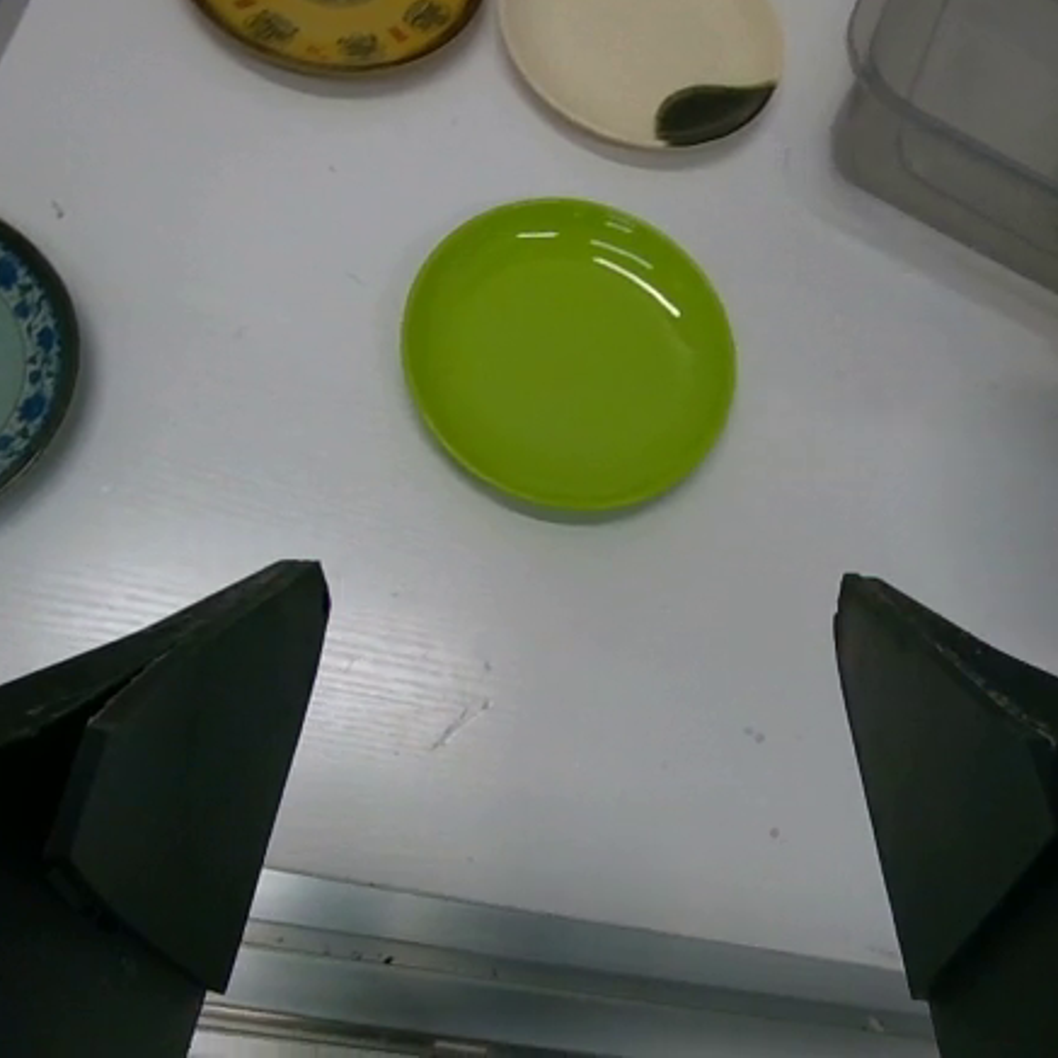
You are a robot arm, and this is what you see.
1. I'm about to grab the lime green plate. How wide is it? In cm, please. Leave out the unit.
15.0
2. Length of the straight line joining the plastic bin seen at (976, 66) and the lime green plate seen at (570, 349)? In cm, please. Leave out the unit.
31.7
